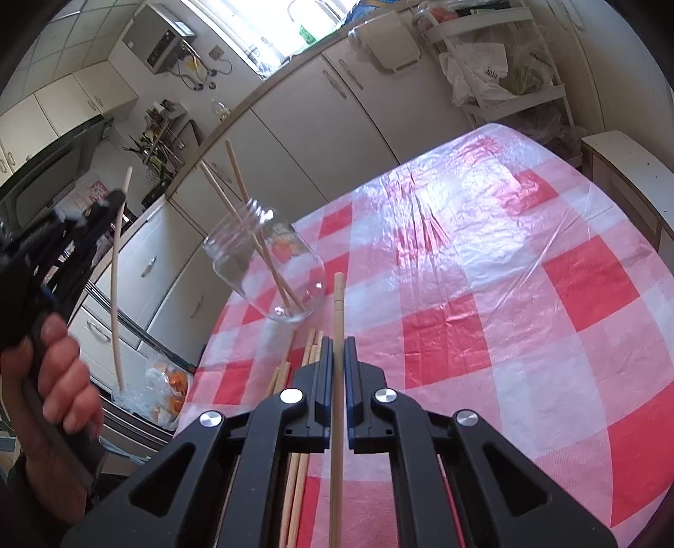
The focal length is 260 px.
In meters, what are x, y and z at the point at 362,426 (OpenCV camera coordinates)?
(0.007, 0.043, 0.069)

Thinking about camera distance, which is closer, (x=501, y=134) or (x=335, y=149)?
(x=501, y=134)

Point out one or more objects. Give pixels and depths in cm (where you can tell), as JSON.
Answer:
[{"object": "checked tablecloth", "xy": [485, 275], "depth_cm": 16.0}, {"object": "pale bench", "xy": [627, 168]}, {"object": "glass jar", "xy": [270, 269]}]

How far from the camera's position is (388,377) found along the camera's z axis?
0.159 m

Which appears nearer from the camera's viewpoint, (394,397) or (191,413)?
(394,397)

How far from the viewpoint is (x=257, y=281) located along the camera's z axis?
224 mm

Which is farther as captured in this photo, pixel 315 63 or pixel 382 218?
pixel 315 63

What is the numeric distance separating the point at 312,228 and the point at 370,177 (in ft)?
2.418

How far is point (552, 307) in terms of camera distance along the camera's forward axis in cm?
11.3

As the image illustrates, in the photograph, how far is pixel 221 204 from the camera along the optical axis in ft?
3.922

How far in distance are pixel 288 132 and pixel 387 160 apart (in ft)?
1.361

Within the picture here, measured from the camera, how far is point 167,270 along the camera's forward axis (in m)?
1.105

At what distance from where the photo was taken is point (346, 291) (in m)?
0.244

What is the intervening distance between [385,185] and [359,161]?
719mm

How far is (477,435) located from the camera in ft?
0.183

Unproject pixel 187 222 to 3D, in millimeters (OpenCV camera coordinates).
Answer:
(-869, -342, 1276)

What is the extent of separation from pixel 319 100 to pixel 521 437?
1042 mm

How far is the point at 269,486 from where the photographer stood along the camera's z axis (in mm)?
43
